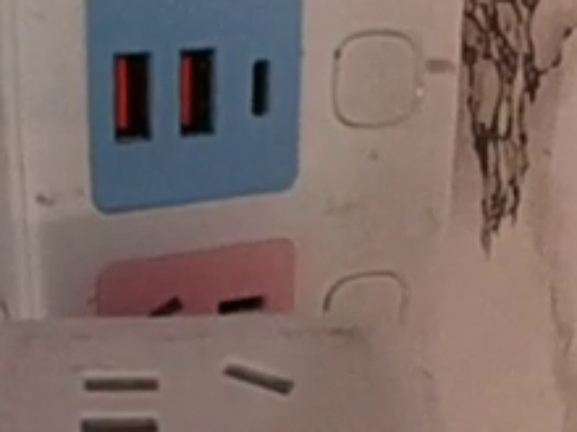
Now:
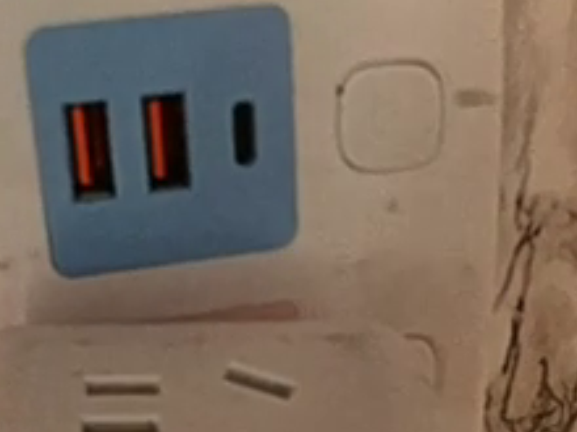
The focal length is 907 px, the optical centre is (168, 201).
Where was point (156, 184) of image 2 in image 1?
moved
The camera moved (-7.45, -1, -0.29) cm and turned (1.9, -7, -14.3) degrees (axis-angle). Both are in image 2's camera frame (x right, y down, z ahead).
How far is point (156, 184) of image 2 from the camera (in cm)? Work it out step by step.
Match in image 1: it moved, so can't triangulate
Estimated depth ≈ 11.8 cm
